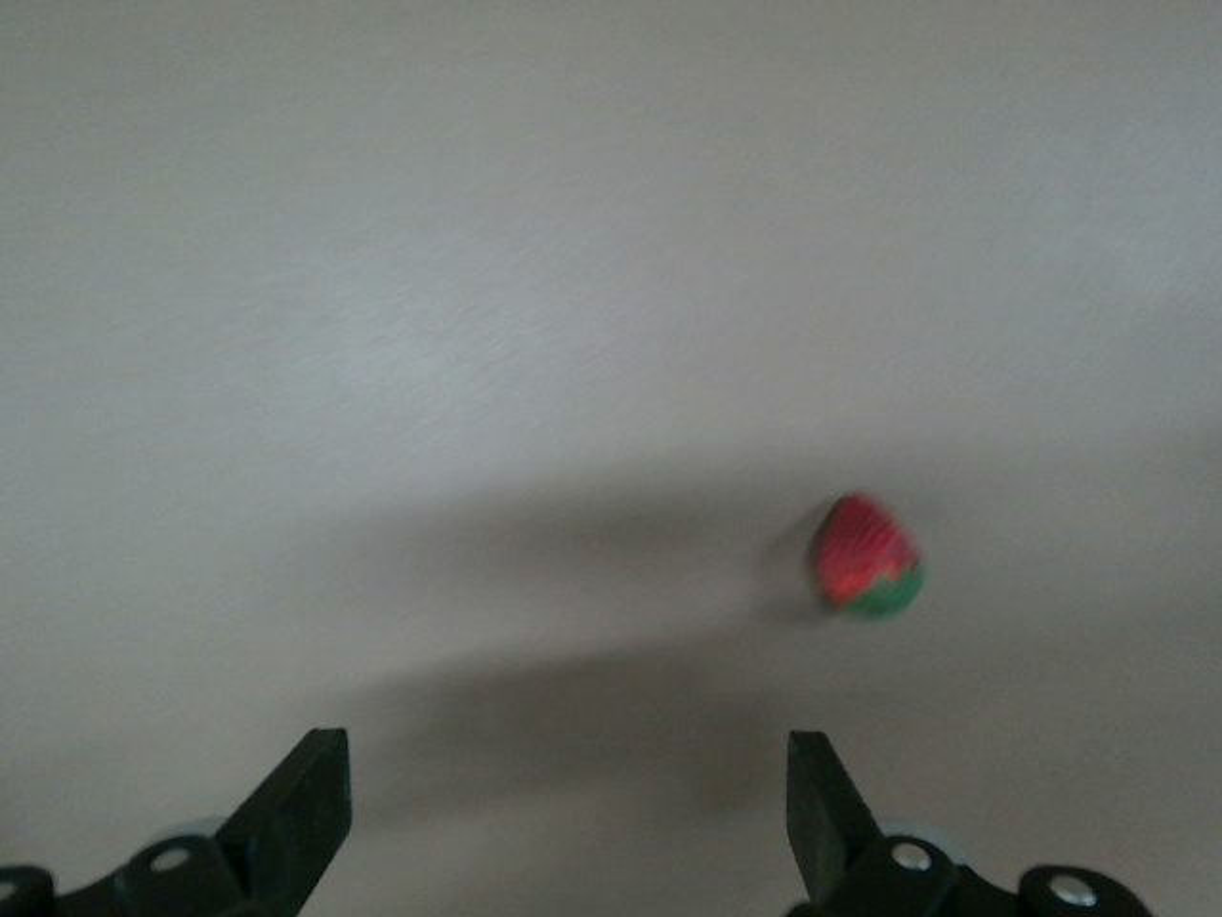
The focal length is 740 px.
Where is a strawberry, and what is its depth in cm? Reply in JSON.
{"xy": [867, 568], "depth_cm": 22.9}
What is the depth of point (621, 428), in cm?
23.7
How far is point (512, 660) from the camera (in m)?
0.238
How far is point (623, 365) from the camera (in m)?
0.236
